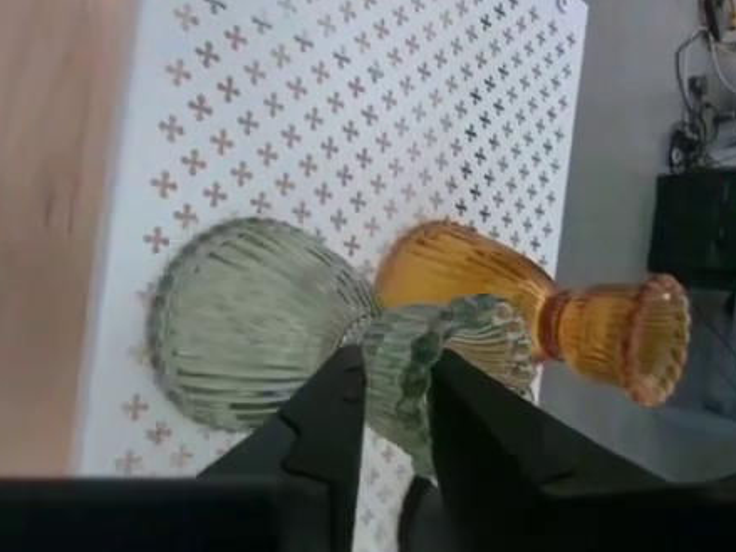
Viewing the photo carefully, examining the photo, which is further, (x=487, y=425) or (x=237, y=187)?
(x=237, y=187)

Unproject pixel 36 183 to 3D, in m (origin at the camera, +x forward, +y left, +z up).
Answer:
(0.246, 0.154, 0.043)

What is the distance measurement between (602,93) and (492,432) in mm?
2417

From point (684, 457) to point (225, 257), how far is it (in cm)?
329.8

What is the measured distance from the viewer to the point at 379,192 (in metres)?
0.20

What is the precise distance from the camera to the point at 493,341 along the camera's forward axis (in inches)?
4.22

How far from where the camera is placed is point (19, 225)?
243 mm

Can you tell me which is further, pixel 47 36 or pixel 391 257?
pixel 47 36

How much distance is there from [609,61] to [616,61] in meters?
0.05

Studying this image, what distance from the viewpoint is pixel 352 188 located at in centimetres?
19.4

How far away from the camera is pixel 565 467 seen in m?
0.06

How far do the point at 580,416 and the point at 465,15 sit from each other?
2228 mm

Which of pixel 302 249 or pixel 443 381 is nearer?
pixel 443 381

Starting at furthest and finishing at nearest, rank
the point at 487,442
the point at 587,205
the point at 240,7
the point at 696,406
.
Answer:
the point at 696,406 > the point at 587,205 > the point at 240,7 > the point at 487,442

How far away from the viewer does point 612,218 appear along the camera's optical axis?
2311 millimetres

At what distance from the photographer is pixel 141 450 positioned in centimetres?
15.2

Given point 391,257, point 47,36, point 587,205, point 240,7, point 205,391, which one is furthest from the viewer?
point 587,205

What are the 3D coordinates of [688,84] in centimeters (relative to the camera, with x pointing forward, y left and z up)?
(267.7, -152.9, 91.4)

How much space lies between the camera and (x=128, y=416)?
0.488 feet

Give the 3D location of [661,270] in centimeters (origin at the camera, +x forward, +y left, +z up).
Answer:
(257.1, -134.6, 2.3)

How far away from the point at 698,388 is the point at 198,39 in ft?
10.58

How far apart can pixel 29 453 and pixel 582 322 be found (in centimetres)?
25.1

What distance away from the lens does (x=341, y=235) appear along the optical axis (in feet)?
0.63
